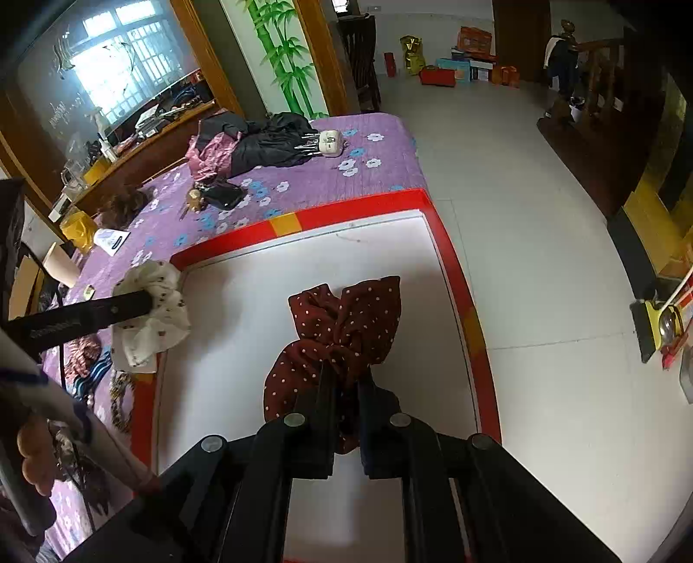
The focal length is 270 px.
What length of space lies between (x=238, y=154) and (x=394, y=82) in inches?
130.76

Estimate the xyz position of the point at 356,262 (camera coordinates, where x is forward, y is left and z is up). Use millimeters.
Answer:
(208, -11, 28)

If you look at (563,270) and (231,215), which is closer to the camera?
(231,215)

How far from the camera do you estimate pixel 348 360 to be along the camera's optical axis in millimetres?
114

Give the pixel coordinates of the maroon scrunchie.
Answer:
(347, 321)

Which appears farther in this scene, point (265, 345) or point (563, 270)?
point (563, 270)

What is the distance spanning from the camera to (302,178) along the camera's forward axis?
1.017 feet

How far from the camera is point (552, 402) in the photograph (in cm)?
68.3

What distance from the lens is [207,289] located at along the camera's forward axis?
238 mm

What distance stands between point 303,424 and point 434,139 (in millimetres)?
2016

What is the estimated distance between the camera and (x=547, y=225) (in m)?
1.045

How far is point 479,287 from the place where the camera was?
0.980 meters

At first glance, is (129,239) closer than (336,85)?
Yes

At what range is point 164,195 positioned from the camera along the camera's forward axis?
1.327ft

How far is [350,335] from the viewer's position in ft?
0.400

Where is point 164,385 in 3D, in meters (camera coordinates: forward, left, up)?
(0.199, 0.166, -0.081)

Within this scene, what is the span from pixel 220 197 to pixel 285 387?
0.986 feet
